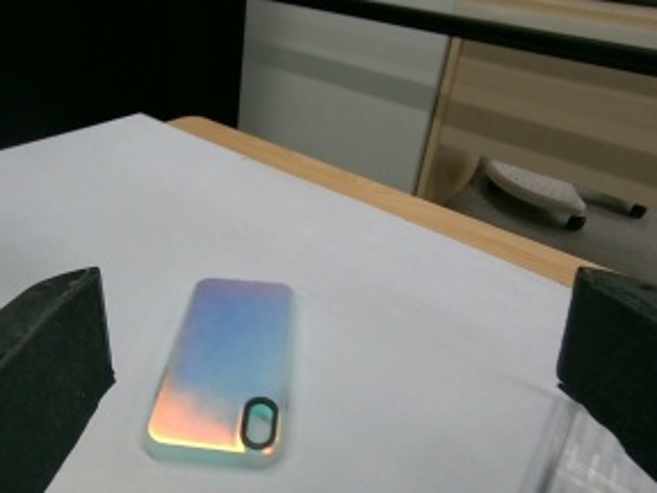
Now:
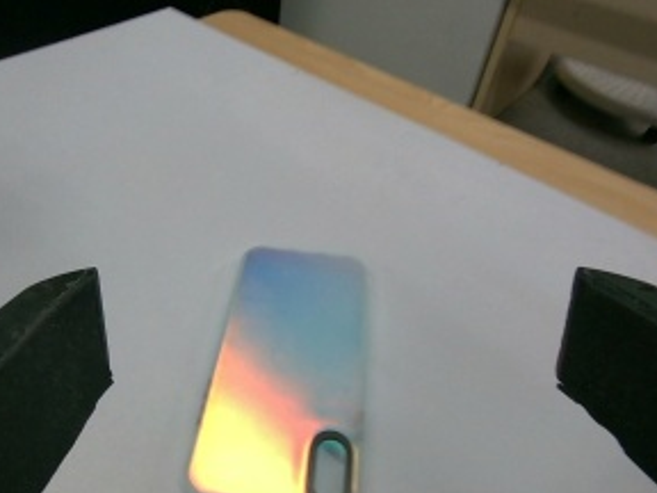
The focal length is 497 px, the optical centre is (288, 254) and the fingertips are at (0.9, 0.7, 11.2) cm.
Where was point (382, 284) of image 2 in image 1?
[309, 305]
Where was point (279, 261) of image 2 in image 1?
[224, 287]
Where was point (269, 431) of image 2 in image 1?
[212, 399]
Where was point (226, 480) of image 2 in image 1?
[178, 433]
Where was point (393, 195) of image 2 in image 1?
[320, 242]
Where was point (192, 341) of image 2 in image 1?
[152, 342]
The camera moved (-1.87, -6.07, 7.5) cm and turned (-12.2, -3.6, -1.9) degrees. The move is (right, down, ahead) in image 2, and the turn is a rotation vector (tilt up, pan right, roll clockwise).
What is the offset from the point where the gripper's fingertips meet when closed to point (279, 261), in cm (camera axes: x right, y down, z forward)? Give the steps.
In image 1: (224, 287)
Lens distortion: small
Without the rotation = (224, 287) rotated by (12.2, 3.6, 1.9) degrees = (256, 179)
Disparity in y = 179 - 261 = -82 px
Pixels from centre = 179 - 254 = -75 px
Depth = (focal length · move down - pixels from centre · move ahead) / disparity = (497 · (-6.07) - (-75) · 7.5) / (-82) = (-3016.79 - (-562.5)) / (-82) = -2454.29 / (-82) = 29.9 cm
Right of the camera = (x - centre x) · depth / focal length = (279 - 288) · 29.9 / 497 = -0.5 cm
Down from the camera = (y - centre y) · depth / focal length = (261 - 254) · 29.9 / 497 = 0.4 cm
From the fingertips = (right, down, depth) - fingertips = (-0.5, 0.4, 29.9) - (0.9, 0.7, 11.2) = (-1.4, -0.3, 18.7) cm
Is that point where the fingertips would close? no
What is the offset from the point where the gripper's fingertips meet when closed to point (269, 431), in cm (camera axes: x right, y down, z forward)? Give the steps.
In image 1: (212, 399)
Lens distortion: small
Without the rotation = (212, 399) rotated by (12.2, 3.6, 1.9) degrees = (243, 287)
Disparity in y = 287 - 431 = -144 px
Pixels from centre = 287 - 254 = 33 px
Depth = (focal length · move down - pixels from centre · move ahead) / disparity = (497 · (-6.07) - 33 · 7.5) / (-144) = (-3016.79 - 247.5) / (-144) = -3264.29 / (-144) = 22.7 cm
Right of the camera = (x - centre x) · depth / focal length = (269 - 288) · 22.7 / 497 = -0.9 cm
Down from the camera = (y - centre y) · depth / focal length = (431 - 254) · 22.7 / 497 = 8.1 cm
From the fingertips = (right, down, depth) - fingertips = (-0.9, 8.1, 22.7) - (0.9, 0.7, 11.2) = (-1.8, 7.4, 11.5) cm
Is that point where the fingertips would close? no
